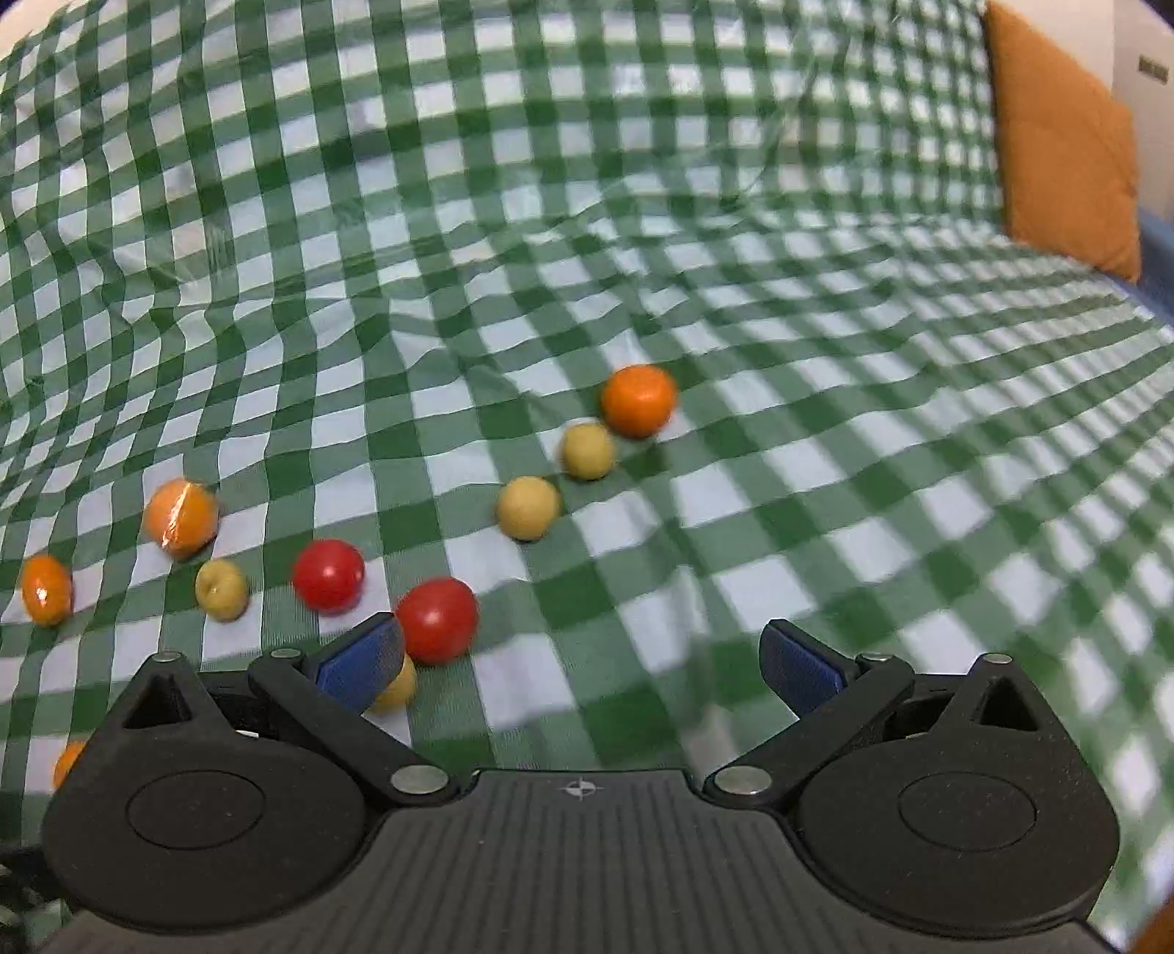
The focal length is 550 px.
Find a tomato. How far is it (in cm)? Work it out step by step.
Location: (437, 620)
Edges: (428, 580), (452, 659)
Size in pixels = sqrt((452 - 428)^2 + (659 - 580)^2) = 83 px
Physical size ≈ 3.0 cm
Depth = focal length * physical size / size in pixels = 550 * 3.0 / 83 = 19.9 cm
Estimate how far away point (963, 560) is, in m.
0.208
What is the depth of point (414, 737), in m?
0.170
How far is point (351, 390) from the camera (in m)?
0.311
